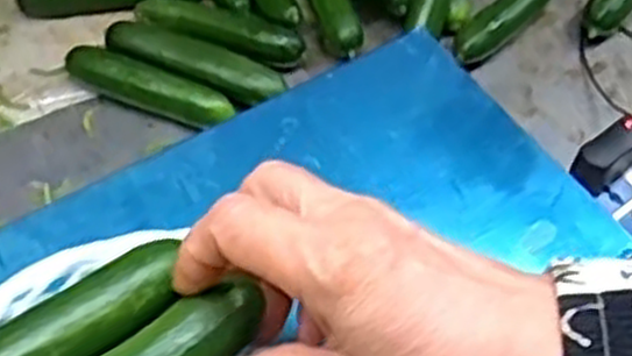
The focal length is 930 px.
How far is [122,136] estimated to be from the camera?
0.679 metres

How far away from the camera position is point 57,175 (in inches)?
26.01

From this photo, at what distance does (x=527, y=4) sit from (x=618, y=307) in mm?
501

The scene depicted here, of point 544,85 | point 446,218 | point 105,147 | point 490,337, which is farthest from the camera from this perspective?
point 544,85

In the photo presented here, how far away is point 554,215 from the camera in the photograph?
1.445ft

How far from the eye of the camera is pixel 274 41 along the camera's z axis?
707 mm

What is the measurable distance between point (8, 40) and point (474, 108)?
423 mm

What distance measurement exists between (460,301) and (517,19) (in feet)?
1.604

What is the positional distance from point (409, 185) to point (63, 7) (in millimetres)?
416

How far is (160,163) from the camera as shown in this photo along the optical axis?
1.498 ft

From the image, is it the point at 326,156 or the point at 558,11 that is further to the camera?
the point at 558,11

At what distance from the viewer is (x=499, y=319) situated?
0.281 m

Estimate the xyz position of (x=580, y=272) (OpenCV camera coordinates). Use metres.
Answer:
(0.083, 0.030, 0.293)

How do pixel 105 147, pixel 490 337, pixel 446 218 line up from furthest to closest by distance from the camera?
1. pixel 105 147
2. pixel 446 218
3. pixel 490 337

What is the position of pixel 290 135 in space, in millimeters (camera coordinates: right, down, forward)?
(-13, -21, 463)

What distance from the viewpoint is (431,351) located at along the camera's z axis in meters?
0.278

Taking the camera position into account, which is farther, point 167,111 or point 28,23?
point 28,23

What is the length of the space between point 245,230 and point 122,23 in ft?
1.518

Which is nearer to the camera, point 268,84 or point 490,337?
point 490,337

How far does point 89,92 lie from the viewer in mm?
703

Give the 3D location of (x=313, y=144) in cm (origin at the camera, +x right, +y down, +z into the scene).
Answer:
(-0.1, -1.6, 45.9)

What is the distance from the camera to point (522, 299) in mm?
287

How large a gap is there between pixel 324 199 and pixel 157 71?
1.277 feet
